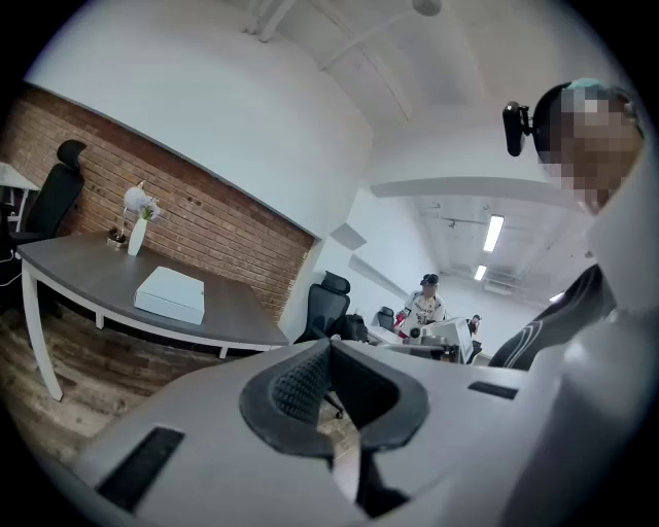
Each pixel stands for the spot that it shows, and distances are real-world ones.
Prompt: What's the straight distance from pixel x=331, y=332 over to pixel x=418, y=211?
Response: ~9.5 ft

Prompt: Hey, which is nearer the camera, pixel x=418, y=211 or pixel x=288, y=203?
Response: pixel x=288, y=203

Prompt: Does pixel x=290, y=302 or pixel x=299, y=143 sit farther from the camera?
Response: pixel x=290, y=302

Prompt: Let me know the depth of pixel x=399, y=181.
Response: ~4.3 ft

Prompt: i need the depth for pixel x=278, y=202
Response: ~3.8 ft

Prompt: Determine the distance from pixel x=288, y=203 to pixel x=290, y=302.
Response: ~3.1 ft

